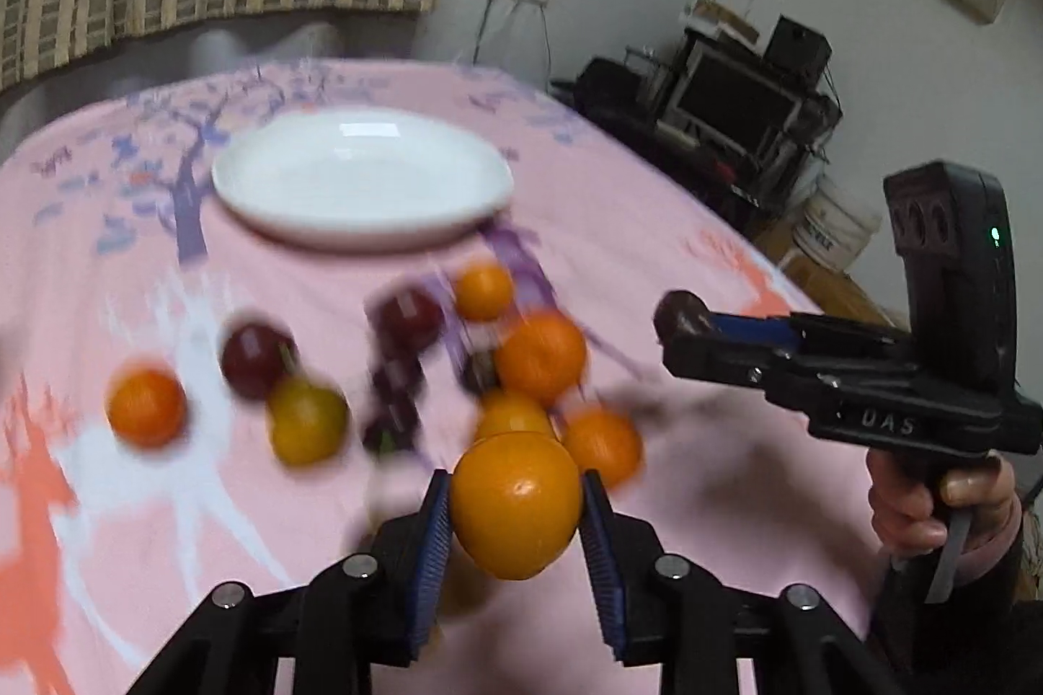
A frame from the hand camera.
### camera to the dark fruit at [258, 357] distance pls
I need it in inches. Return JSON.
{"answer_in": 7.0}

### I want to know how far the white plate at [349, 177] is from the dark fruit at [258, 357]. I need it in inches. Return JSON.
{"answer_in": 9.2}

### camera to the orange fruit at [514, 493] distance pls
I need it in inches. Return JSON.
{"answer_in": 3.9}

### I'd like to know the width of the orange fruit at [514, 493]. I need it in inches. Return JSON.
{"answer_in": 1.2}

